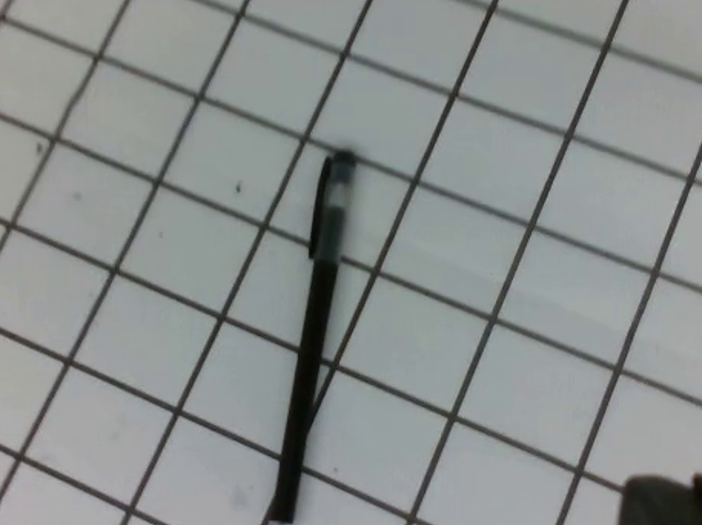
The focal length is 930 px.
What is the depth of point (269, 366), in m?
0.384
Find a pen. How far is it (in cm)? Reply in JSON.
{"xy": [307, 369], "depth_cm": 38.0}
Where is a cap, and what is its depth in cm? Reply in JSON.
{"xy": [334, 208], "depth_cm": 39.8}
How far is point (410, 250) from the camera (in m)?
0.391
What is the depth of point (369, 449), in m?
0.371
